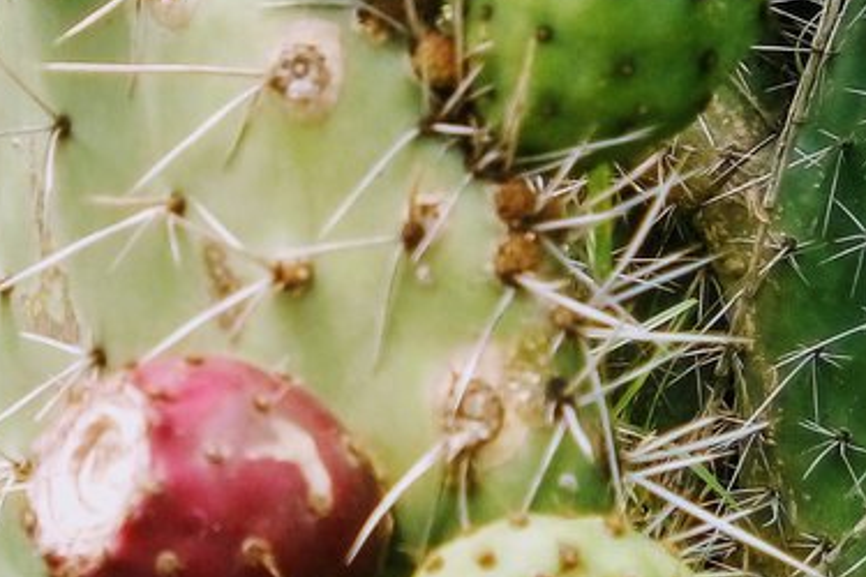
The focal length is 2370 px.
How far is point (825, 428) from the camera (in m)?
0.574
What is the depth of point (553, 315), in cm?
38.5
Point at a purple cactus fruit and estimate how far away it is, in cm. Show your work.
Pixel: (206, 511)
Opposite edges: (31, 465), (382, 552)
Apparent size = sqrt((382 - 31)^2 + (552 - 465)^2) = 362 px
Real size ≈ 5.7 cm
Depth = focal length * real size / apparent size = 2370 * 5.7 / 362 = 37.3 cm
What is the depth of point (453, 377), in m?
0.390
